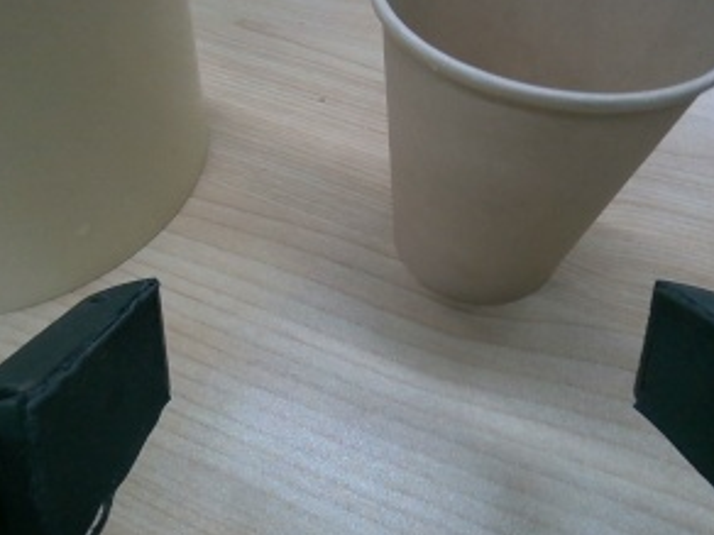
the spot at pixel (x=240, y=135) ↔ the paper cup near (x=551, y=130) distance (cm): 13
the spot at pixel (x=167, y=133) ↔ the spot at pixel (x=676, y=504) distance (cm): 17
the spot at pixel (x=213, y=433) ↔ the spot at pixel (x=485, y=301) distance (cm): 8
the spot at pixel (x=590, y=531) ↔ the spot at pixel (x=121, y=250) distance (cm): 15
